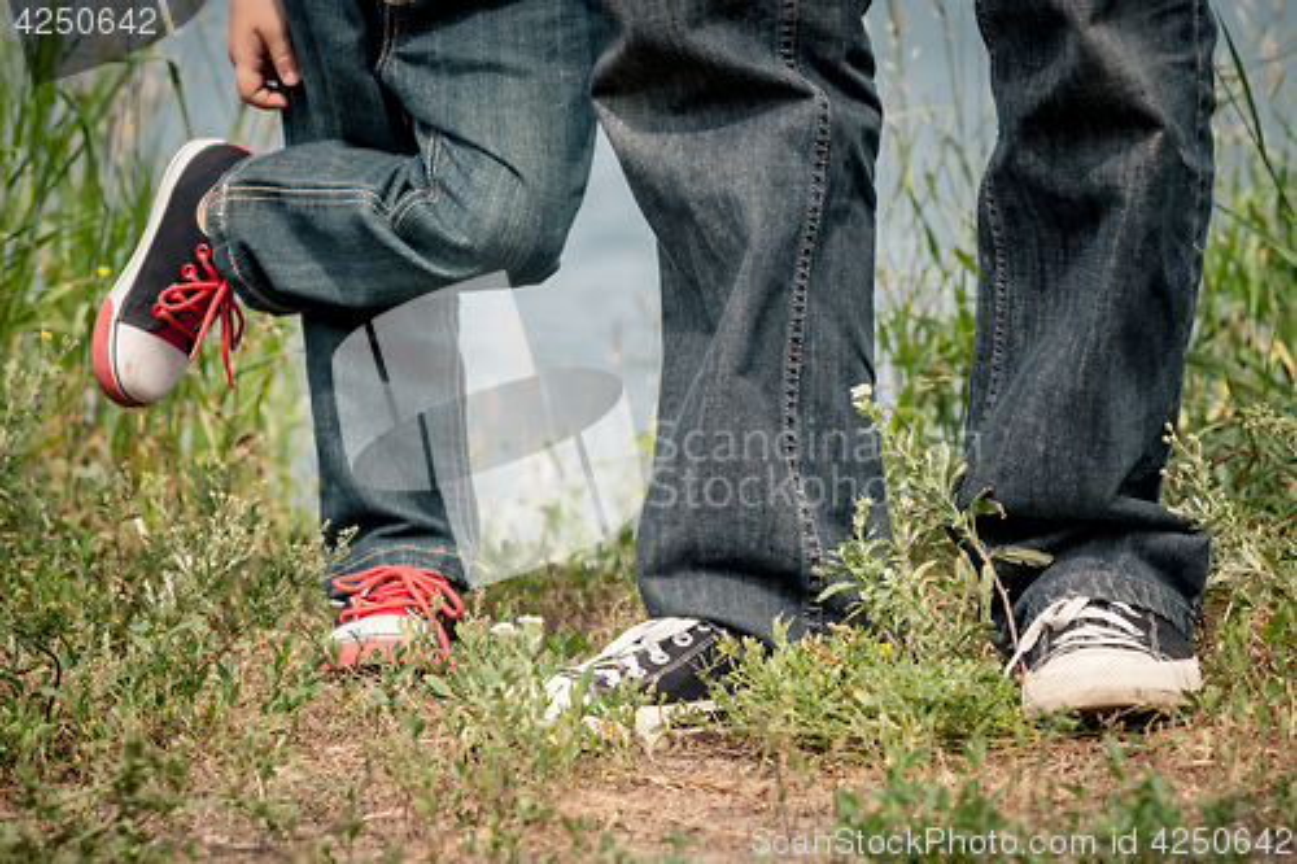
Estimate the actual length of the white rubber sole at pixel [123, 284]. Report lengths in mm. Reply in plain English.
From one end to the other, the white rubber sole at pixel [123, 284] is roughly 173 mm.
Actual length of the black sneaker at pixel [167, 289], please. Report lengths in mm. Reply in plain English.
In real life, the black sneaker at pixel [167, 289] is about 182 mm long.
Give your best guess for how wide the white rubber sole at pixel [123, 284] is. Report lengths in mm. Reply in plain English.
In reality, the white rubber sole at pixel [123, 284] is 68 mm wide.
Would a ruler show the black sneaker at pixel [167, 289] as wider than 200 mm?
No.
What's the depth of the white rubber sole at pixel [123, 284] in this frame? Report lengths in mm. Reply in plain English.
The camera is separated from the white rubber sole at pixel [123, 284] by 923 mm.
